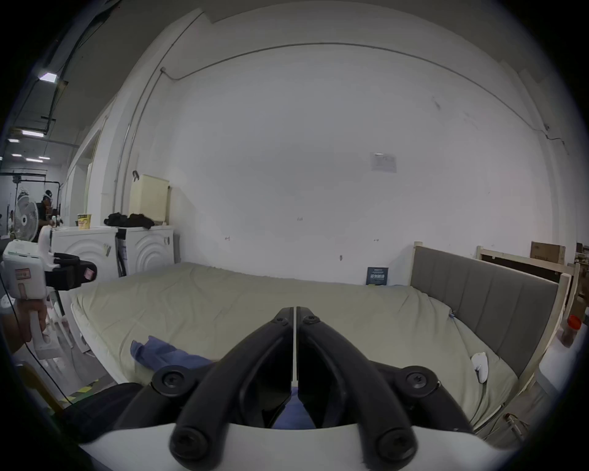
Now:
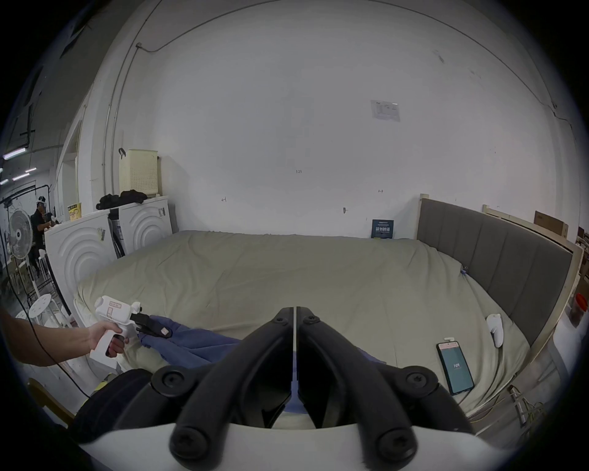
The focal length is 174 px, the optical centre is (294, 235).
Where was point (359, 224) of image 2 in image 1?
[355, 271]
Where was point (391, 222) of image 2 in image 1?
[386, 269]
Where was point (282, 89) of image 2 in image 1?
[290, 138]
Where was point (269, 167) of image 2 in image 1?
[273, 212]
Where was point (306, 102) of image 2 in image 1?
[311, 153]
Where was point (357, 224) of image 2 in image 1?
[353, 271]
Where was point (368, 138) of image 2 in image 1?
[367, 189]
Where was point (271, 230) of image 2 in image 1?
[270, 272]
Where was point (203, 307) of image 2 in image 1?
[202, 338]
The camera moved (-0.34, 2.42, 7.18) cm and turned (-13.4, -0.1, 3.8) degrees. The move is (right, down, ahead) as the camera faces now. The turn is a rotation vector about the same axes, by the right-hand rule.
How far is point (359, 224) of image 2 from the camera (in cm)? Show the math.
In image 1: (355, 271)
Lens distortion: small
With the camera's turn undone = (355, 271) rotated by (13.4, 0.1, -3.8) degrees = (355, 226)
Disparity in x = 355 - 359 = -4 px, too small to triangulate
Estimated depth ≈ 126.6 cm
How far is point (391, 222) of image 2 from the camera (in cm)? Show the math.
In image 1: (386, 269)
Lens distortion: too large to triangulate
Estimated depth ≈ 121.3 cm
